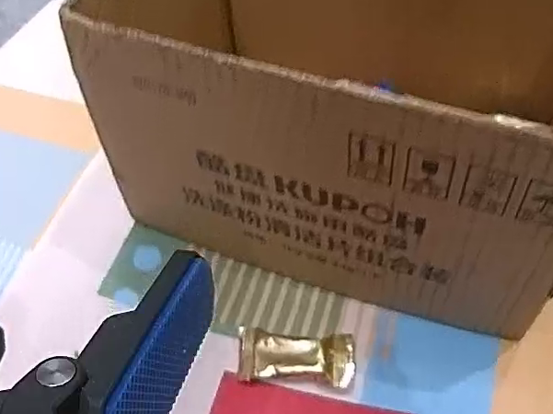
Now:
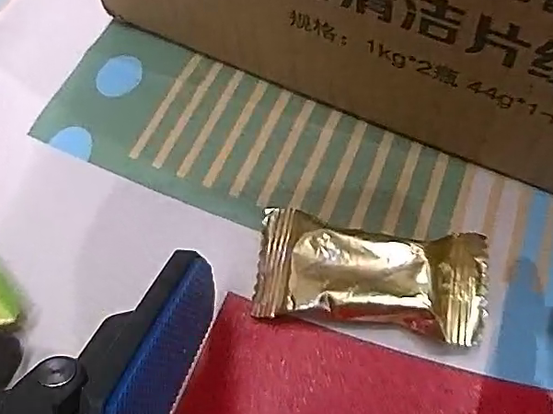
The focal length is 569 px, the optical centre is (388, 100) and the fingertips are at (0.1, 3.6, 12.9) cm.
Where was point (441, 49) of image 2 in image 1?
[315, 248]
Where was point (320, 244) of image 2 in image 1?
[268, 343]
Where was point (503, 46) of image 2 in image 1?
[341, 248]
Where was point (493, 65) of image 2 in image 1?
[340, 255]
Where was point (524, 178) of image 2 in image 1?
[375, 302]
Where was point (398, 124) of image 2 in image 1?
[305, 278]
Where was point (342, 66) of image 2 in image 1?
[271, 253]
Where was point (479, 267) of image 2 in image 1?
[348, 350]
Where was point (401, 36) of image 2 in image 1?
[296, 243]
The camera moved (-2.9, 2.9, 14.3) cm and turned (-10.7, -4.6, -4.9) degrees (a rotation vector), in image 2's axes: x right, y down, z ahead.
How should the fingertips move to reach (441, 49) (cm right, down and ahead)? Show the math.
Match in image 1: (315, 248)
Lens distortion: small
Without the rotation = (315, 248) rotated by (10.7, 4.6, 4.9) degrees = (355, 133)
Disparity in x = 355 - 441 = -86 px
Pixels from centre = 355 - 388 = -33 px
Depth = (focal length * move right - pixels from centre * move ahead) / disparity = (569 * (-2.9) - (-33) * 14.3) / (-86) = (-1650.1 - (-471.9)) / (-86) = -1178.2 / (-86) = 13.7 cm
Right of the camera = (x - centre x) * depth / focal length = (441 - 388) * 13.7 / 569 = 1.3 cm
Down from the camera = (y - centre y) * depth / focal length = (49 - 100) * 13.7 / 569 = -1.2 cm
From the fingertips = (right, down, depth) - fingertips = (1.3, -1.2, 13.7) - (0.1, 3.6, 12.9) = (1.2, -4.8, 0.8) cm
Between the fingers? no
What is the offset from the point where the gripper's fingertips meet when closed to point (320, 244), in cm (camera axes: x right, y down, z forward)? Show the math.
Match in image 1: (268, 343)
Lens distortion: too large to triangulate
Estimated depth ≈ 13.4 cm
Right of the camera = (x - centre x) * depth / focal length = (320 - 388) * 13.4 / 569 = -1.6 cm
Down from the camera = (y - centre y) * depth / focal length = (244 - 100) * 13.4 / 569 = 3.4 cm
From the fingertips = (right, down, depth) - fingertips = (-1.6, 3.4, 13.4) - (0.1, 3.6, 12.9) = (-1.7, -0.2, 0.5) cm
Between the fingers? maybe
